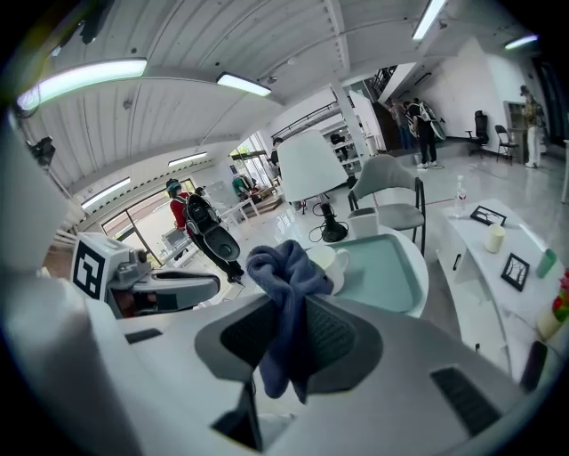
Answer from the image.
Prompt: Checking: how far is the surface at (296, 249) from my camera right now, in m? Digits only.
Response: 0.117

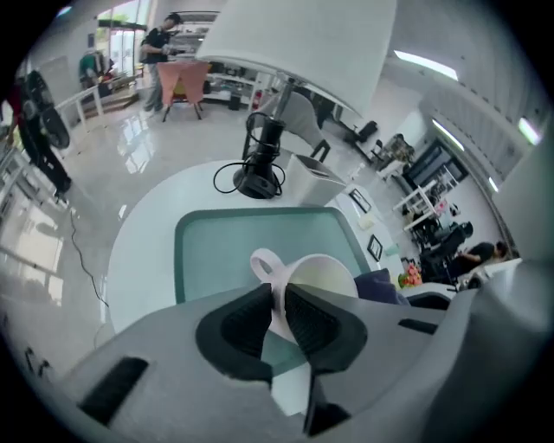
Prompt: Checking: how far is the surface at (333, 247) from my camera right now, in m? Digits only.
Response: 0.252

